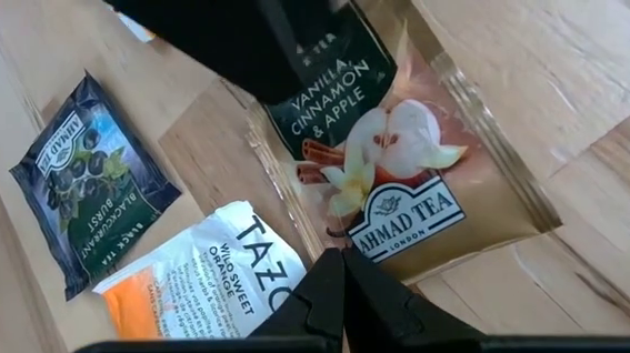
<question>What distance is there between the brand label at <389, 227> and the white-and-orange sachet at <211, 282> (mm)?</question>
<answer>61 millimeters</answer>
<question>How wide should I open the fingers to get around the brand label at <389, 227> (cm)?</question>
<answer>1.9 centimeters</answer>
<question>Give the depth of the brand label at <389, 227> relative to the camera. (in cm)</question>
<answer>10.6 centimeters</answer>
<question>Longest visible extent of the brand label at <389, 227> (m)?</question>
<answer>0.031 meters</answer>
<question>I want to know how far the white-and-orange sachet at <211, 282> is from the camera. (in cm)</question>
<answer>12.1 centimeters</answer>
